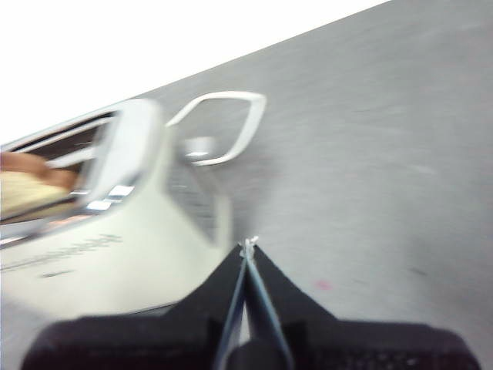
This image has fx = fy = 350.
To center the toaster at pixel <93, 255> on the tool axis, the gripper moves 13.5 centimeters left and 9.2 centimeters down.
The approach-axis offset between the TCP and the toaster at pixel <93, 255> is 13.9 centimeters.
